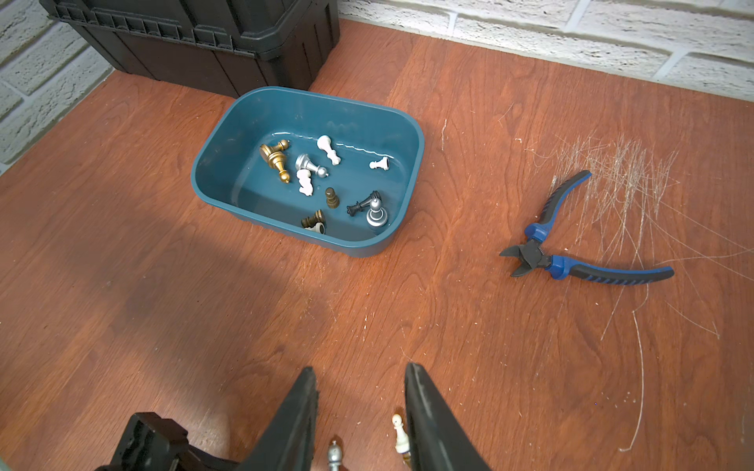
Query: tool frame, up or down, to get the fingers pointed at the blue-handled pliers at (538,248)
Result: Down
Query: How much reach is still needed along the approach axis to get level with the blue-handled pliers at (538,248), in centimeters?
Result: 17.4 centimeters
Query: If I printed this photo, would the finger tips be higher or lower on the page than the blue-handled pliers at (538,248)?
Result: Lower
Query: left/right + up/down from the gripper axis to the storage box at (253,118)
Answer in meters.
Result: Left 0.155 meters, up 0.056 meters
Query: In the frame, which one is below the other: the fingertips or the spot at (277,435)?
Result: The spot at (277,435)
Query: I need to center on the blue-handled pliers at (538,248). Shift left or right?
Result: Right
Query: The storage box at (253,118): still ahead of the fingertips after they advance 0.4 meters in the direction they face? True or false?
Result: False
